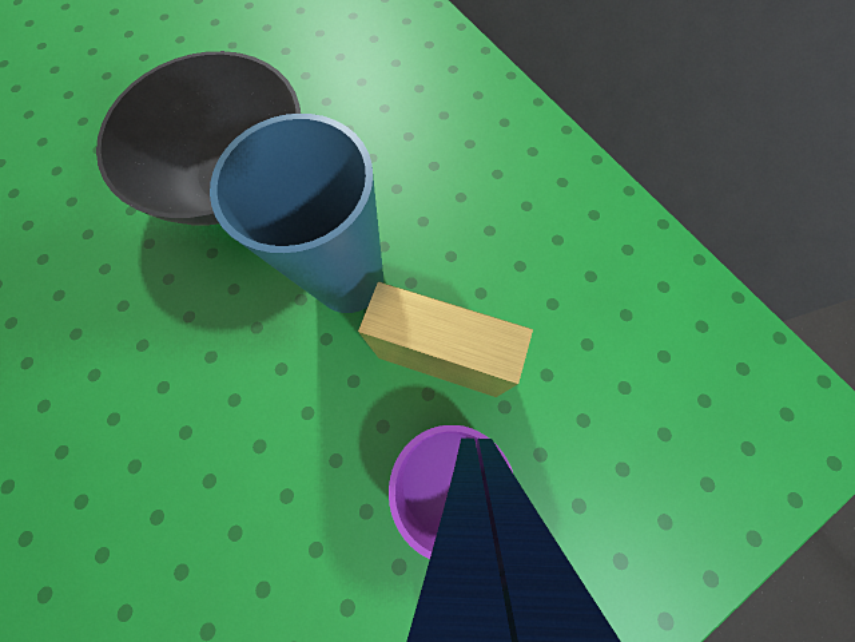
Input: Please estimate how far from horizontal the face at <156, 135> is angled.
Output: 55°
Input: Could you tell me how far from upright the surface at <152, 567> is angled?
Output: 90°
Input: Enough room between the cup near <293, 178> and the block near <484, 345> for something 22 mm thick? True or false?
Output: false
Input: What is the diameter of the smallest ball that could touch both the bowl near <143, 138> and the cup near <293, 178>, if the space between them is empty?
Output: 34 mm
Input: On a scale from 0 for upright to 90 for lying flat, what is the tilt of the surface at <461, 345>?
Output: 90°
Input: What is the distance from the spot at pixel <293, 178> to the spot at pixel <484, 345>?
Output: 130 mm
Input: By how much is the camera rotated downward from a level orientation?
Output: 73°
